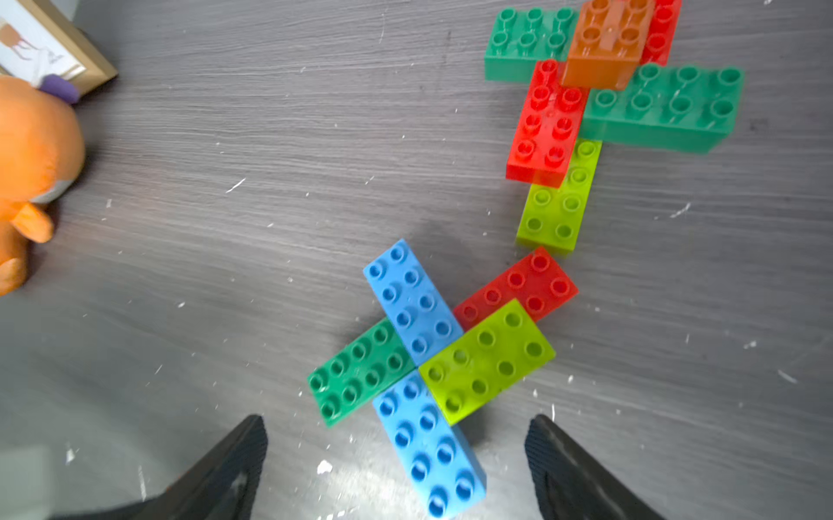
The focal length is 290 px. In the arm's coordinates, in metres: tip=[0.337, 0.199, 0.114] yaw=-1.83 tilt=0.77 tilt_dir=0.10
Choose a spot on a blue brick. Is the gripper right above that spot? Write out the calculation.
Blue brick: pixel (426, 326)
Going straight down, the gripper lands at: (441, 396)
Offset right in the picture ~ -0.008 m
Offset up in the picture ~ 0.034 m
Picture right, in the arm's axes = (cos(yaw), sin(yaw)) = (cos(-1.83), sin(-1.83)) = (-0.256, -0.967)
Picture up, in the arm's axes = (-sin(yaw), cos(yaw)) = (0.967, -0.256)
Move = offset right * picture right + offset up * picture up = -0.008 * (-0.256, -0.967) + 0.034 * (0.967, -0.256) = (0.035, -0.001) m
Goal = tip + move = (0.337, 0.199) + (0.035, -0.001) = (0.372, 0.198) m
Length of the move = sqrt(0.035**2 + (-0.001)**2) = 0.035 m
Lined up (within 0.02 m)? 0.035 >= 0.02, so no
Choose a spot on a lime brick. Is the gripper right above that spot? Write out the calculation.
Lime brick: pixel (499, 352)
Going straight down, the gripper lands at: (441, 396)
Offset right in the picture ~ 0.030 m
Offset up in the picture ~ 0.021 m
Picture right, in the arm's axes = (cos(yaw), sin(yaw)) = (cos(-1.83), sin(-1.83)) = (-0.256, -0.967)
Picture up, in the arm's axes = (-sin(yaw), cos(yaw)) = (0.967, -0.256)
Move = offset right * picture right + offset up * picture up = 0.030 * (-0.256, -0.967) + 0.021 * (0.967, -0.256) = (0.013, -0.034) m
Goal = tip + move = (0.337, 0.199) + (0.013, -0.034) = (0.350, 0.165) m
Length of the move = sqrt(0.013**2 + (-0.034)**2) = 0.036 m
Lined up (within 0.02 m)? 0.036 >= 0.02, so no
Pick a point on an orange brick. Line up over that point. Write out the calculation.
Orange brick: pixel (614, 22)
Going straight down, the gripper lands at: (441, 396)
Offset right in the picture ~ 0.096 m
Offset up in the picture ~ 0.170 m
Picture right, in the arm's axes = (cos(yaw), sin(yaw)) = (cos(-1.83), sin(-1.83)) = (-0.256, -0.967)
Picture up, in the arm's axes = (-sin(yaw), cos(yaw)) = (0.967, -0.256)
Move = offset right * picture right + offset up * picture up = 0.096 * (-0.256, -0.967) + 0.170 * (0.967, -0.256) = (0.140, -0.136) m
Goal = tip + move = (0.337, 0.199) + (0.140, -0.136) = (0.477, 0.063) m
Length of the move = sqrt(0.140**2 + (-0.136)**2) = 0.195 m
Lined up before the move (within 0.02 m)? 0.195 >= 0.02, so no
